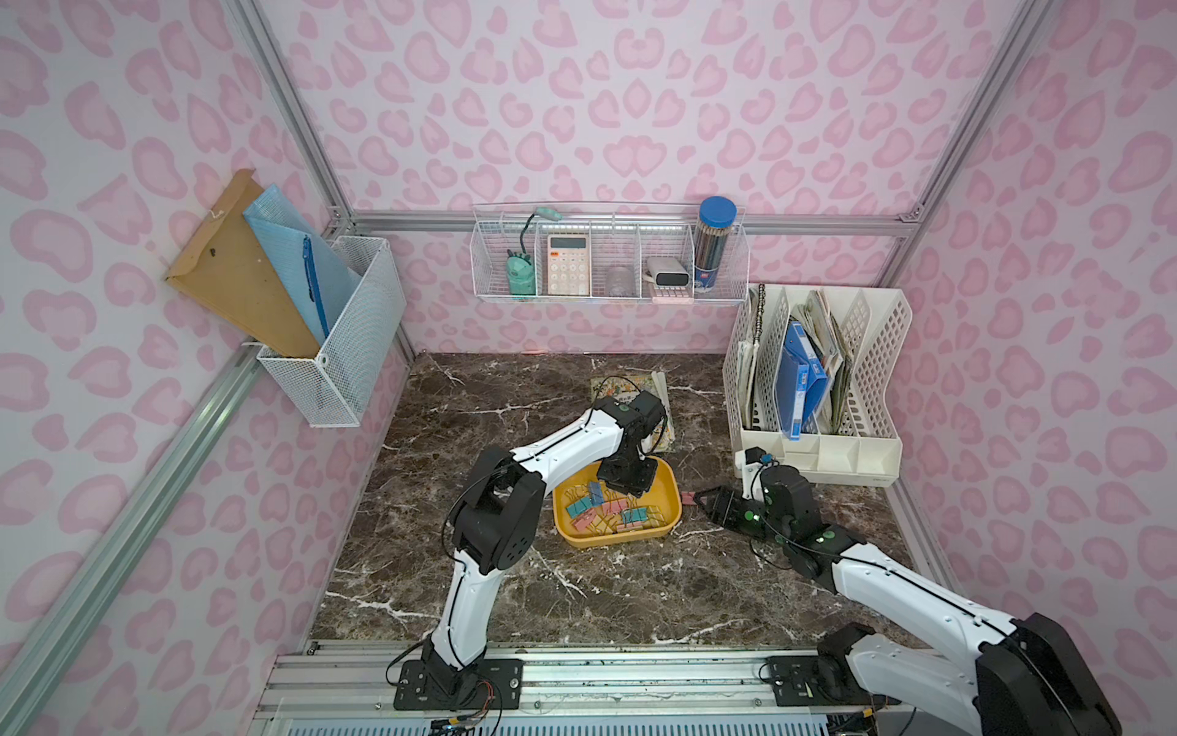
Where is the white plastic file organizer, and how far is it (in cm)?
(808, 385), 88.5 cm
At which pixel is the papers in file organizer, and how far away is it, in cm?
(814, 318), 96.8 cm
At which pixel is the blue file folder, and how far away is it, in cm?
(800, 383), 88.3 cm
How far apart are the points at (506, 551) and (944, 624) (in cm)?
46.8
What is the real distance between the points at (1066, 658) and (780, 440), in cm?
55.2
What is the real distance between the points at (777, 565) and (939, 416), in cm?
46.9
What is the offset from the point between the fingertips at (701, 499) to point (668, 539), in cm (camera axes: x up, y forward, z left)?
-9.2, 5.6, 5.4
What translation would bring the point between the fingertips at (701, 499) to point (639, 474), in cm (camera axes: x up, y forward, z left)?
5.1, -2.3, 11.7
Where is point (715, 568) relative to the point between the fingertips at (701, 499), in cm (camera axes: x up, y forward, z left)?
-13.7, 2.2, -3.0
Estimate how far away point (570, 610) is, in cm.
82.4
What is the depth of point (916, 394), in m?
1.019
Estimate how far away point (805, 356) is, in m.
0.911
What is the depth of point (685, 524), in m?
0.927
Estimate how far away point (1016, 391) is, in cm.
77.6
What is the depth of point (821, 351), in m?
0.910
